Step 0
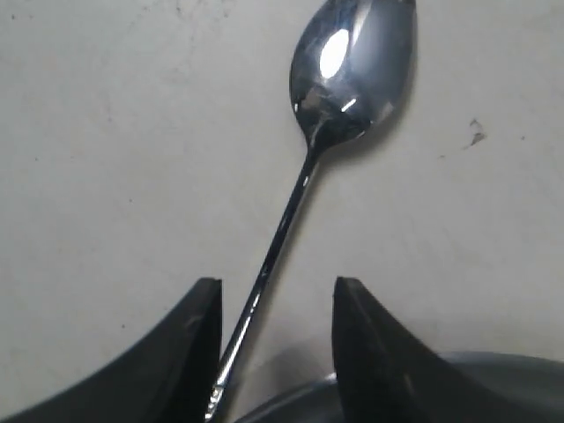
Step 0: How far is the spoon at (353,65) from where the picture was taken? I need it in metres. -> Roughly 0.15 meters.
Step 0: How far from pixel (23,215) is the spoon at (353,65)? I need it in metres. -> Around 0.14 meters.
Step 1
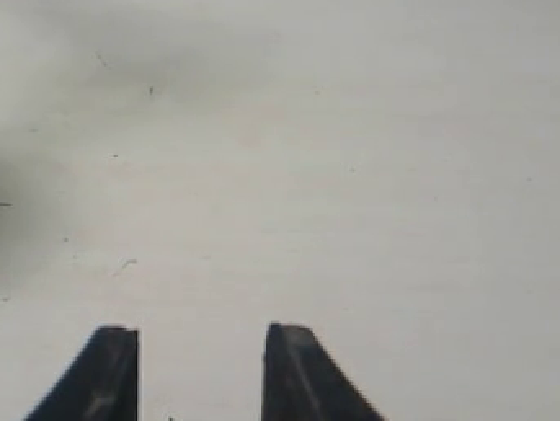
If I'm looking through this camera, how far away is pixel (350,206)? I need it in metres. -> It's roughly 0.44 meters from the lens.
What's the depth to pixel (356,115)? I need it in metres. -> Close to 0.51 meters.
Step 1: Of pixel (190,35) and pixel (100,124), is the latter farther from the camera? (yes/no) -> No
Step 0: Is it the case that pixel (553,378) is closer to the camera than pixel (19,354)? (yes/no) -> Yes
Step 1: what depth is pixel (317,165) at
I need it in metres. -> 0.47 meters or so.
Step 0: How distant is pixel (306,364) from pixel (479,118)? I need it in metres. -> Approximately 0.11 meters.
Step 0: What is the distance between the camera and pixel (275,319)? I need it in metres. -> Around 0.17 meters.
